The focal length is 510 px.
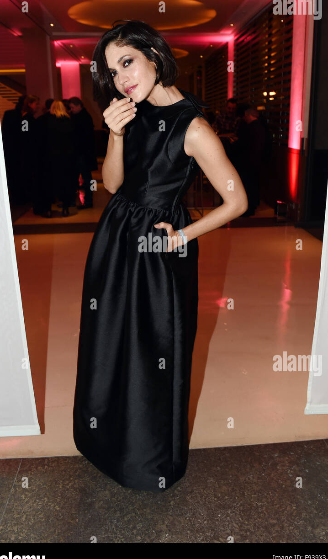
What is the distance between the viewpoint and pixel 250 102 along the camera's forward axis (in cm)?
903

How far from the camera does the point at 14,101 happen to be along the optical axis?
17364 millimetres

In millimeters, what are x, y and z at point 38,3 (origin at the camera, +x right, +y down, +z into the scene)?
(-2000, -4377, 7946)

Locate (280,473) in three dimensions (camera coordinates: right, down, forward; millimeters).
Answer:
(445, 739, 1958)

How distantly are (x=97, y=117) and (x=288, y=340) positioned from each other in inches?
696

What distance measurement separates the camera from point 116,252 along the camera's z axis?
173 cm

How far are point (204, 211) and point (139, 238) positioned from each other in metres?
5.78

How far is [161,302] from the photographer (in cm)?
171

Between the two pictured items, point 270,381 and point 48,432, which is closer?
point 48,432

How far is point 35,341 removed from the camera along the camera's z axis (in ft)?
10.6

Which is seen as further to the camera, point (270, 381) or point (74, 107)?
point (74, 107)

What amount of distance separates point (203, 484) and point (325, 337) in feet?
2.45

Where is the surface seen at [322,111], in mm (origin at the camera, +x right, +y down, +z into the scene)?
(1883, -2000, 5990)

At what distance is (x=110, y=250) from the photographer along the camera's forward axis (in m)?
1.74

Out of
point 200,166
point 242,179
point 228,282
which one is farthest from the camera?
point 242,179

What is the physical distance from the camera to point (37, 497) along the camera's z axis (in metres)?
1.84

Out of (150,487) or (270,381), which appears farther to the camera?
(270,381)

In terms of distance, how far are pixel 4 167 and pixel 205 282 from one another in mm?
2782

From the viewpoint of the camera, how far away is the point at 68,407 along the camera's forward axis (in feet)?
8.09

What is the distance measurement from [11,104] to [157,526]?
691 inches

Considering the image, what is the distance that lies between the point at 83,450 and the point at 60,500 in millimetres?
211

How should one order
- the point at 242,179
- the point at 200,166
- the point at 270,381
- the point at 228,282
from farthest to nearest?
1. the point at 242,179
2. the point at 228,282
3. the point at 270,381
4. the point at 200,166

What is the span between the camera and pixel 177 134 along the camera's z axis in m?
1.58
